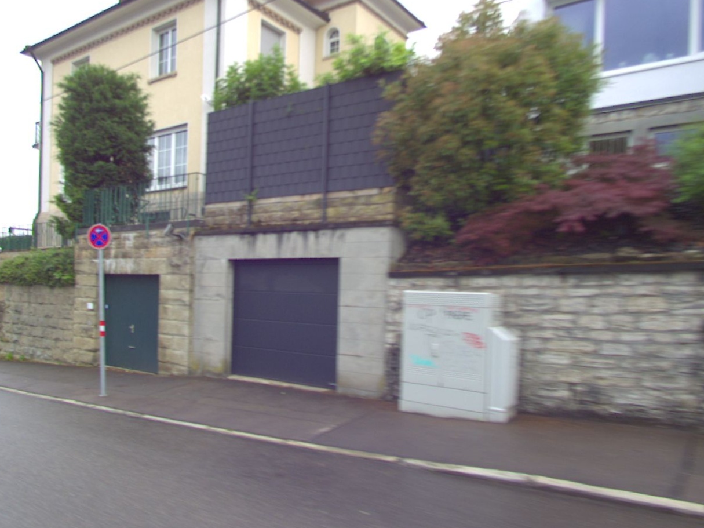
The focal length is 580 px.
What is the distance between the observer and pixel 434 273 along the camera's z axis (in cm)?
869

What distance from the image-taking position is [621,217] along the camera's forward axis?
8390 millimetres

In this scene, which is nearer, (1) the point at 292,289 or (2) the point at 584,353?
(2) the point at 584,353

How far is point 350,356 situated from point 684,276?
4574 millimetres

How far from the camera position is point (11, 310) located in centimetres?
1540

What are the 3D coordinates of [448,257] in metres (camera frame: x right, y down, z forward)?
(1.41, -0.09, 8.91)

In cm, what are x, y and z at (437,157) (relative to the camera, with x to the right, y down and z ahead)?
(120, -149, 868)

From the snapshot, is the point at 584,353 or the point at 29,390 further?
the point at 29,390

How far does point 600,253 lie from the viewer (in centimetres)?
765

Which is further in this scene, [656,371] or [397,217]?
[397,217]

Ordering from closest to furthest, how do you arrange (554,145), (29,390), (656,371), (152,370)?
(656,371) → (554,145) → (29,390) → (152,370)

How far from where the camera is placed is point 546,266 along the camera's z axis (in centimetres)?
782

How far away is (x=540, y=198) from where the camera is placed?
7.95 meters

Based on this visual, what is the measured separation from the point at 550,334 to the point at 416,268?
203 cm

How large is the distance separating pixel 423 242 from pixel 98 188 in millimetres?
10539

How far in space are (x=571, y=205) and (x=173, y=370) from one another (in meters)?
7.94

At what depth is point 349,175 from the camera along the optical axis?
32.2ft

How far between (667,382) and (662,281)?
1.13m

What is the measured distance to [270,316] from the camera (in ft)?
34.7

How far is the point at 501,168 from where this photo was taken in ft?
28.3

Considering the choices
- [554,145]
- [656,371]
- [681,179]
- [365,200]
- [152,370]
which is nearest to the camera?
[656,371]

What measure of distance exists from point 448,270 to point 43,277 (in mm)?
10987

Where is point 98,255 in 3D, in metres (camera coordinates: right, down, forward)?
(-5.97, -0.21, 13.05)
